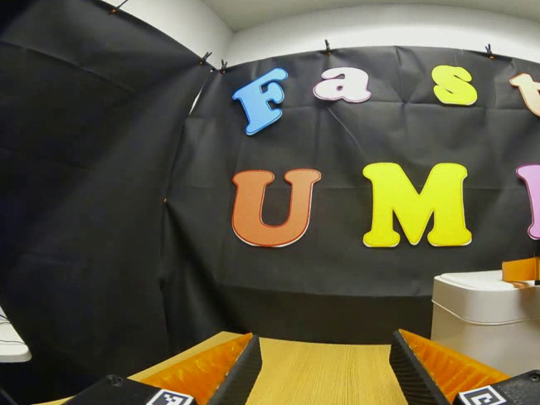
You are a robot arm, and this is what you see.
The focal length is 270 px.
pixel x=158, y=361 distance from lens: 73 cm.
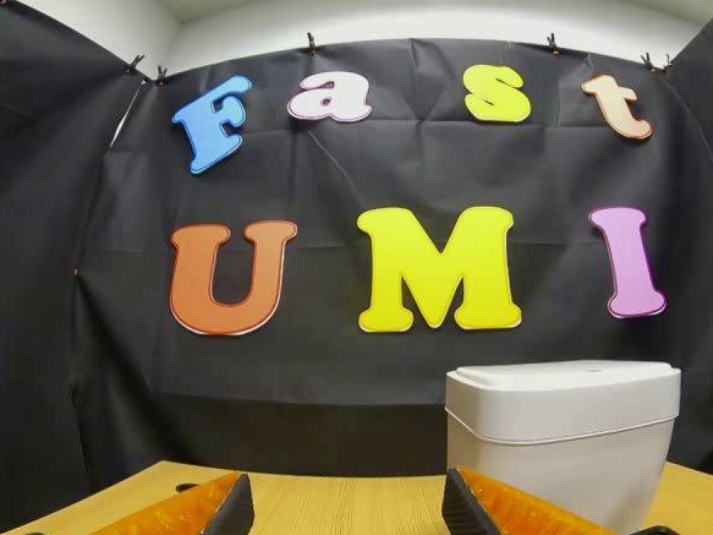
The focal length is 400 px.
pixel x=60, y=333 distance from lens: 71 cm.
